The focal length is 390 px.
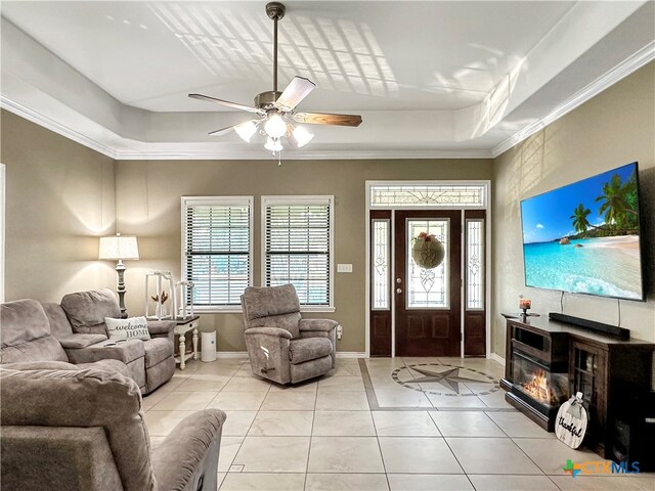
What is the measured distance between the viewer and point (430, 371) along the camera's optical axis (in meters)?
4.79

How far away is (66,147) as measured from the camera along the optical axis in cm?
444

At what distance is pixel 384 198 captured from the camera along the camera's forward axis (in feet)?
18.2

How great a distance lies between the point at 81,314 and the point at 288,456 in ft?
8.72

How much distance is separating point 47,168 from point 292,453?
12.6 ft

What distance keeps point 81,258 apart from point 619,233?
5.46 m

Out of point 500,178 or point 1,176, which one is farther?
point 500,178

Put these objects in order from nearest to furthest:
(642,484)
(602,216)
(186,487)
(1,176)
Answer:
1. (186,487)
2. (642,484)
3. (602,216)
4. (1,176)

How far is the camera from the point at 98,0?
2744 millimetres

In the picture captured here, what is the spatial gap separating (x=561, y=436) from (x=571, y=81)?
112 inches

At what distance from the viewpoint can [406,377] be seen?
14.9ft

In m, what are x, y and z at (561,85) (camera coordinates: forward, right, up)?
(3.30, 1.98, 1.36)

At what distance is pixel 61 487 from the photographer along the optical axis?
1.12 m

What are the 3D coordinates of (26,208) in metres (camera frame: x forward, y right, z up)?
(3.86, -2.99, 0.37)

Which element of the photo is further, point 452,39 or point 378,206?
point 378,206

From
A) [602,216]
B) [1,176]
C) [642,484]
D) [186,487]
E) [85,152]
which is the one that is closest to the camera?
[186,487]

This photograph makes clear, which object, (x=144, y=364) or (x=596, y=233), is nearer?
(x=596, y=233)

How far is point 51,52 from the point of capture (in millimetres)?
3469

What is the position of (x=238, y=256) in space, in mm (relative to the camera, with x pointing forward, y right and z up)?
(5508, -1252, -152)

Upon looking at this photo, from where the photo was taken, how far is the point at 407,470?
2.60 m

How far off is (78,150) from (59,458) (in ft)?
14.9

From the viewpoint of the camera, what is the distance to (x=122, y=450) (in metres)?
1.18

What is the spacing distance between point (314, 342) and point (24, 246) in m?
3.11
